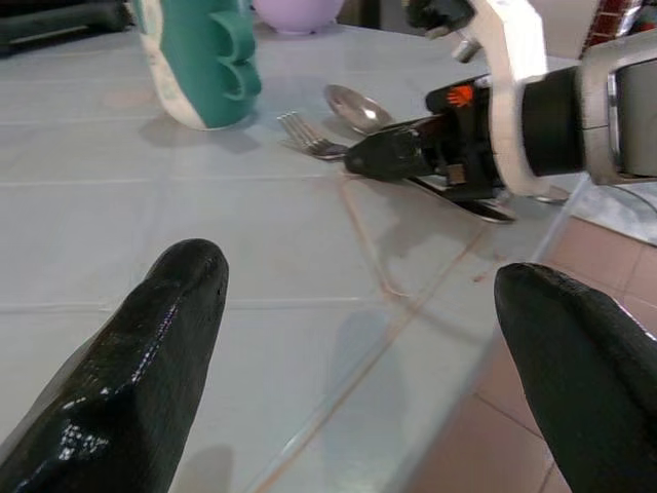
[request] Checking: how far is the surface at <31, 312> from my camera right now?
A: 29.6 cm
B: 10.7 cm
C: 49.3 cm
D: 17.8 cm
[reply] D: 17.8 cm
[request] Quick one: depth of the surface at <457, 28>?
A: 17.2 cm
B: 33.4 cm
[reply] A: 17.2 cm
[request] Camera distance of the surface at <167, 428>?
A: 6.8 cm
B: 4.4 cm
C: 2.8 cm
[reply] A: 6.8 cm
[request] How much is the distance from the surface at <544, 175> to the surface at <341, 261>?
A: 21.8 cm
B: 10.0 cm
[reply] B: 10.0 cm
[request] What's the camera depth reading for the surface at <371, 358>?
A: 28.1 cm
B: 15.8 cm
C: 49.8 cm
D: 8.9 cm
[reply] B: 15.8 cm
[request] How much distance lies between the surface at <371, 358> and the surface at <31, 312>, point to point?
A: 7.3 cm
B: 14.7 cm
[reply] B: 14.7 cm
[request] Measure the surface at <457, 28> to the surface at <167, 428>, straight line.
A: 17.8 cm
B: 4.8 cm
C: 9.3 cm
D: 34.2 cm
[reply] A: 17.8 cm
